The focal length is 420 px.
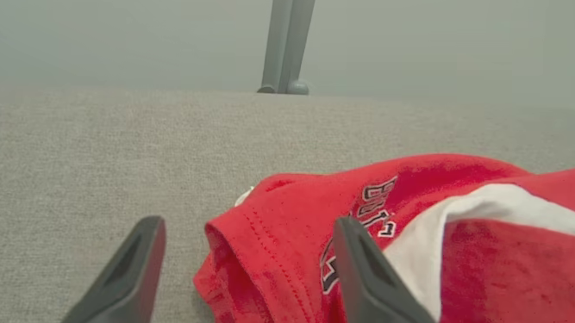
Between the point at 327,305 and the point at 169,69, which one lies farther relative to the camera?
the point at 169,69

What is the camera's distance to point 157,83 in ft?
2.315

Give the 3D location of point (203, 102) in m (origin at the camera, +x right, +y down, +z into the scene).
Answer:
(-0.078, -0.057, 0.402)

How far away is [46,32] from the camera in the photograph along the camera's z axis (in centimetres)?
62.2

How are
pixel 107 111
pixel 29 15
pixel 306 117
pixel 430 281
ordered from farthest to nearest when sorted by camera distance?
pixel 29 15 > pixel 306 117 > pixel 107 111 > pixel 430 281

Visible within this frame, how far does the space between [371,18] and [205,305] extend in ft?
2.104

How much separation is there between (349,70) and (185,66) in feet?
0.946

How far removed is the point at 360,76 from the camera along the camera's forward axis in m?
0.800

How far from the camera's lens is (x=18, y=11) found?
598 mm

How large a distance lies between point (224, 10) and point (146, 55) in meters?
0.142

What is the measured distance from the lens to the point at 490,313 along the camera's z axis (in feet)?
0.596

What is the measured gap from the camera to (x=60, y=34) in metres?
0.629

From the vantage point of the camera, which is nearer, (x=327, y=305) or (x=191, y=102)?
(x=327, y=305)

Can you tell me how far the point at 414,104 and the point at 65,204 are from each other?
0.360 metres

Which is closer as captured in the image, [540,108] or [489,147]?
[489,147]

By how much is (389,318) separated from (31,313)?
0.183 metres

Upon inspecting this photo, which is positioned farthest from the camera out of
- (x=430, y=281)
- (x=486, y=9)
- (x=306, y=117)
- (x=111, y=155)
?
(x=486, y=9)

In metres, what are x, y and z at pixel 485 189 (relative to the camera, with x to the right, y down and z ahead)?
(0.080, 0.012, 0.180)

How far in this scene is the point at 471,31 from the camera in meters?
0.793

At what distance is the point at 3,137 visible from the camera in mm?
296

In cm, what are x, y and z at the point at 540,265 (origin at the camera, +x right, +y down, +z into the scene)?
(10.6, 4.4, 18.4)

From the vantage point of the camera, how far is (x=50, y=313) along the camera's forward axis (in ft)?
0.610

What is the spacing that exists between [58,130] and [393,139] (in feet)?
0.910
